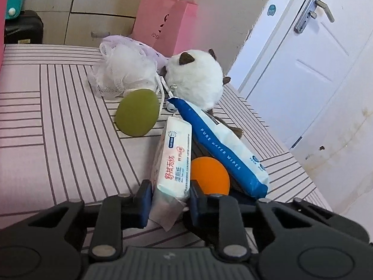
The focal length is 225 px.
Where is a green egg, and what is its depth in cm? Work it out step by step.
Pixel: (138, 113)
Opposite edges: (128, 135), (148, 89)
Size in the image = √((148 - 128)² + (135 - 89)²) = 50 px
Actual size ≈ 4.8 cm
Depth = focal length · actual size / size in the image = 225 · 4.8 / 50 = 21.6 cm
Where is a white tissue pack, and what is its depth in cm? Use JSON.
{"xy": [172, 163], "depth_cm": 15.7}
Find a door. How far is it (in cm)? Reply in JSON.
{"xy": [312, 68], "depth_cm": 78.3}
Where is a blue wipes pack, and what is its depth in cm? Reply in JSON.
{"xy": [221, 146], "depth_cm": 18.0}
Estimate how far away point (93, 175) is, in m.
0.169
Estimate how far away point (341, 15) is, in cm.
60.3
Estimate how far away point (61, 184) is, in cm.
15.1
